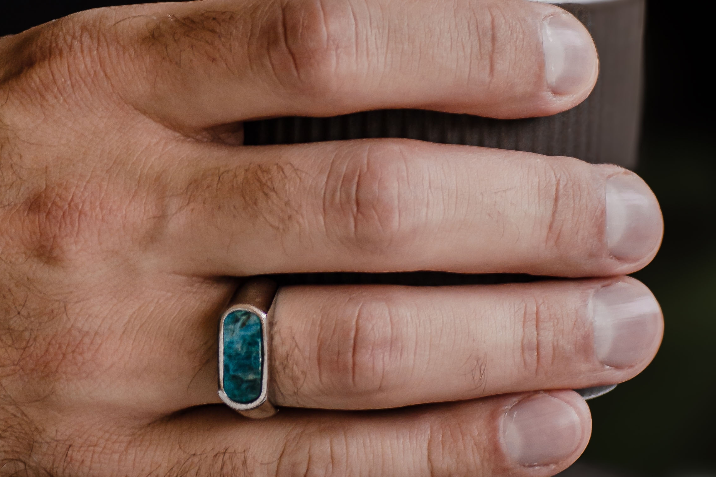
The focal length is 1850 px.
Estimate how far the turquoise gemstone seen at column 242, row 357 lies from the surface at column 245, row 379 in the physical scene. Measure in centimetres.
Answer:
0.4 cm
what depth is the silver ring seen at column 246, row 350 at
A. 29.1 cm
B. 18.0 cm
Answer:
A. 29.1 cm
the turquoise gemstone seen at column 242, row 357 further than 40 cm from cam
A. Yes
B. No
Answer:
B. No
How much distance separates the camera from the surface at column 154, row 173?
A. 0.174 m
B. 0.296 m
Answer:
B. 0.296 m
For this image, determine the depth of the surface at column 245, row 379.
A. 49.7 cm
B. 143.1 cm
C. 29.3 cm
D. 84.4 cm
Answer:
C. 29.3 cm
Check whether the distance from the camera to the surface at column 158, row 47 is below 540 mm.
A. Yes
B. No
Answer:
A. Yes
